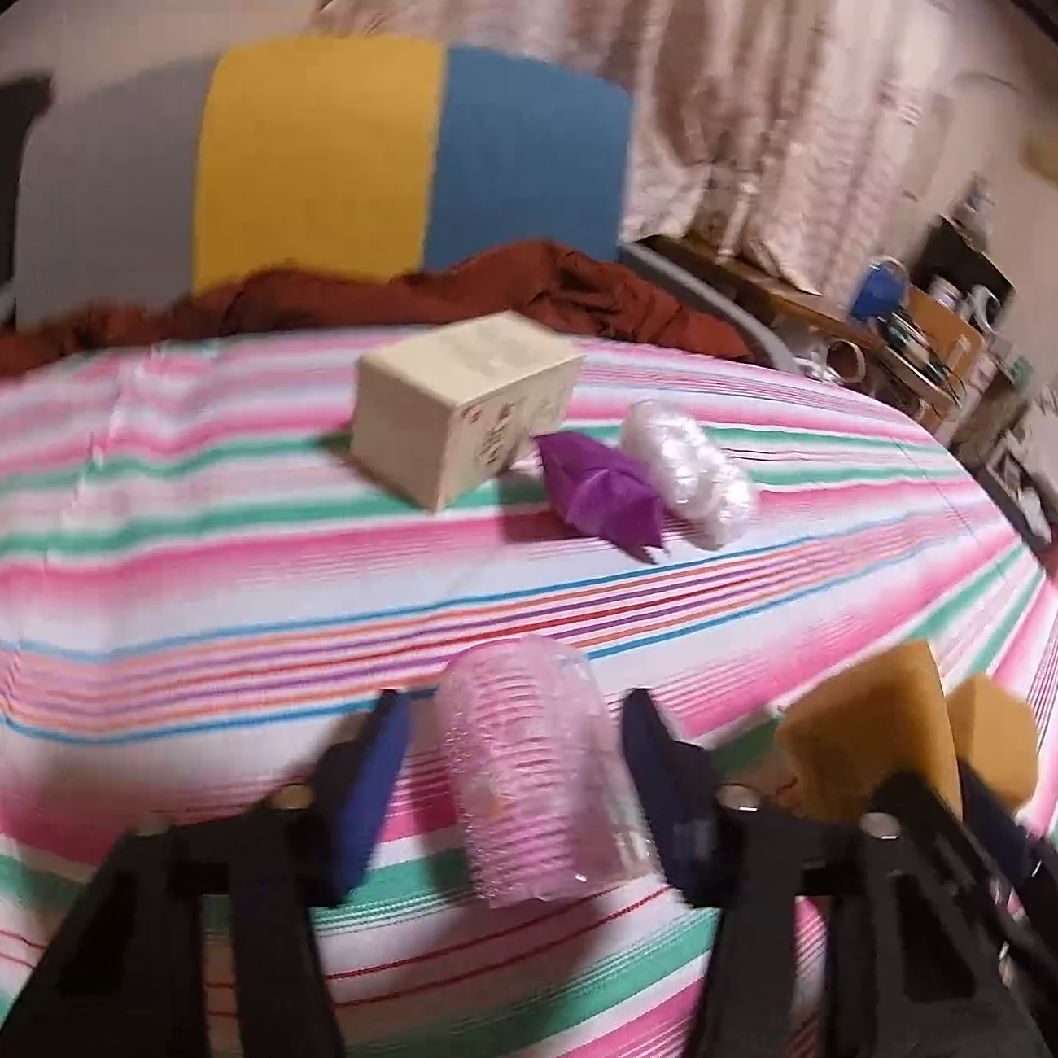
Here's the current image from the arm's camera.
Judging from the image, how far is the cream box at column 467, row 408 from the striped table at column 190, row 570? Roughly is fine. 0.11 m
How wide does the purple bag at column 605, row 489 measure? Roughly is fine. 0.05 m
